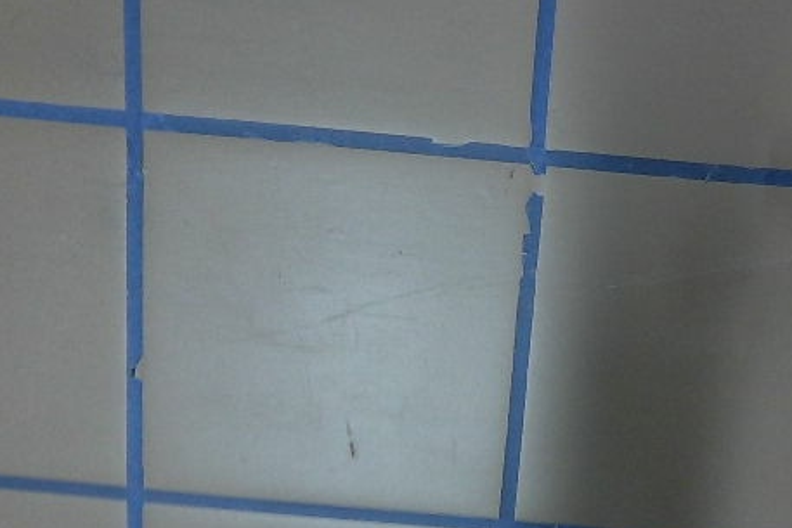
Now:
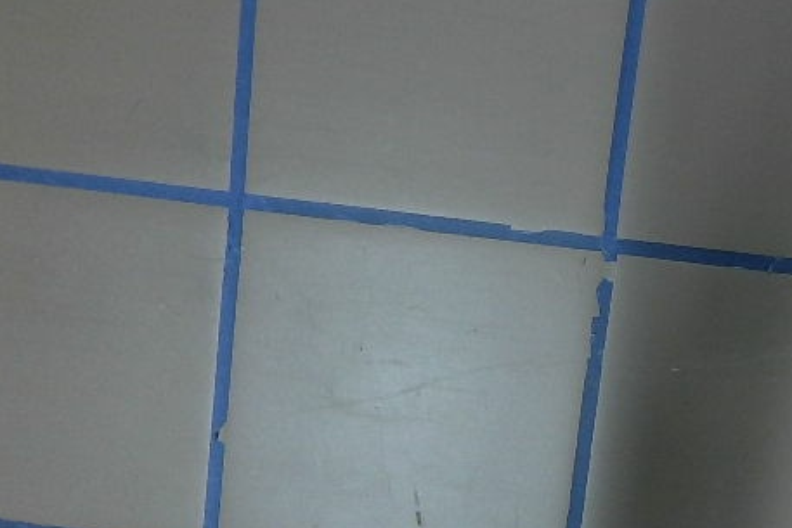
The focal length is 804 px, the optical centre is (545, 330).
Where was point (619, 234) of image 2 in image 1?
[547, 145]
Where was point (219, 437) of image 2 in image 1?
[135, 373]
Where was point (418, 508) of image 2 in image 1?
[351, 438]
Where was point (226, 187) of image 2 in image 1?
[122, 106]
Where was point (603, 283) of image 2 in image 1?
[533, 197]
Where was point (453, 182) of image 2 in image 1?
[367, 92]
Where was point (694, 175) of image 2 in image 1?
[625, 78]
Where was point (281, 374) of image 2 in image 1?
[197, 306]
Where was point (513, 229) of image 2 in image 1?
[435, 142]
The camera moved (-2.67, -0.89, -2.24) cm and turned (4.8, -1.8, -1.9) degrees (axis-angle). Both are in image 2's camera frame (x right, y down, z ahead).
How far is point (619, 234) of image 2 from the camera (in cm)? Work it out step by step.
In image 1: (547, 145)
Lens distortion: small
Corrected for the turn = (547, 145) rotated by (-4.8, 1.8, 1.9) degrees = (577, 215)
Shift in x = 577 - 619 = -42 px
Pixels from centre = 577 - 545 = 32 px
Depth = (focal length * move right - pixels from centre * move ahead) / shift = (804 * (-2.67) - 32 * (-2.24)) / (-42) = (-2146.68 - (-71.68)) / (-42) = -2075 / (-42) = 49.4 cm
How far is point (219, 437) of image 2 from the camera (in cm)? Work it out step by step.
In image 1: (135, 373)
Lens distortion: small
Corrected for the turn = (135, 373) rotated by (-4.8, 1.8, 1.9) degrees = (161, 427)
Shift in x = 161 - 219 = -58 px
Pixels from centre = 161 - 545 = -384 px
Depth = (focal length * move right - pixels from centre * move ahead) / shift = (804 * (-2.67) - (-384) * (-2.24)) / (-58) = (-2146.68 - 860.16) / (-58) = -3006.84 / (-58) = 51.8 cm
